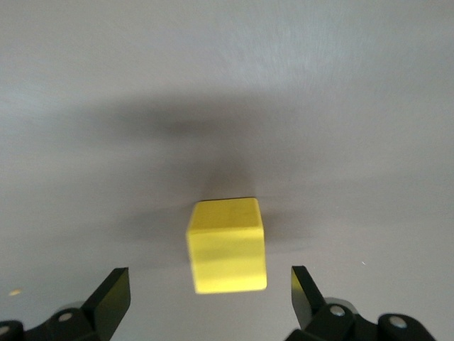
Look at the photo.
1. Which way should you move, and how far in each direction, so you point directly at the yellow block at (224, 234) in cm?
0.8 centimeters right; 1.7 centimeters up
2. What is the remaining forward travel for the fingers to reach the yellow block at (224, 234) in cm?
1.6 centimeters
